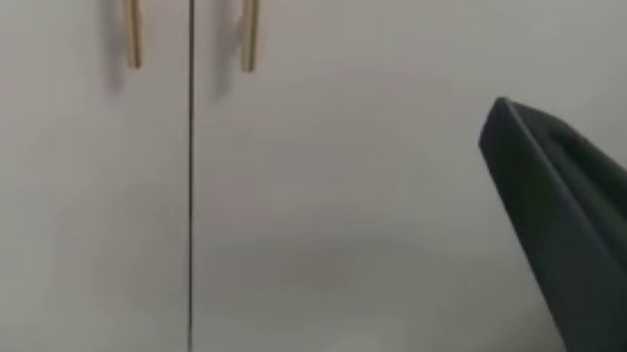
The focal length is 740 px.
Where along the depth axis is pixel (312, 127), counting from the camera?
about 0.581 meters
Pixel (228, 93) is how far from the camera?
about 0.548 meters
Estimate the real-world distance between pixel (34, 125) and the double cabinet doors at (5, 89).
about 0.040 meters
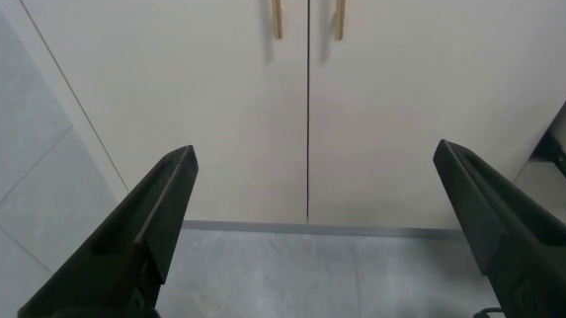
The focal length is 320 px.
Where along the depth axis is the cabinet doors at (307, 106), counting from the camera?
about 0.518 meters
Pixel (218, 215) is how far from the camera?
about 0.726 meters
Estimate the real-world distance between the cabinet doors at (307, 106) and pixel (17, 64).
about 0.431 meters
